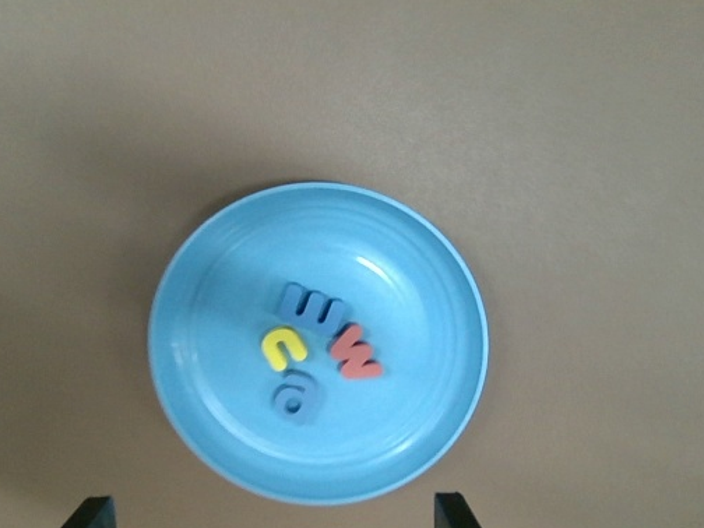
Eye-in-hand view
In camera coordinates, the blue plate has a depth of 34 centimetres.
The real width of the blue plate is roughly 20 centimetres.
The distance from the camera to the red zigzag letter is 33 centimetres.
